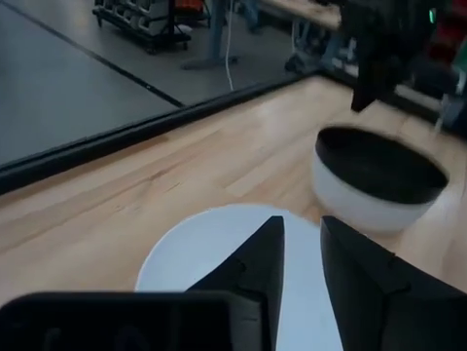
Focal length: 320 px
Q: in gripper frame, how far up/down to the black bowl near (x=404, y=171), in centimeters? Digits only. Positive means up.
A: -7.6
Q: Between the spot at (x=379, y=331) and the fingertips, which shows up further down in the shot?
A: the spot at (x=379, y=331)
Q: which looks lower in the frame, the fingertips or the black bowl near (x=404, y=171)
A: the fingertips
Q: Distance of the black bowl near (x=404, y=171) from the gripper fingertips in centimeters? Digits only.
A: 34.1
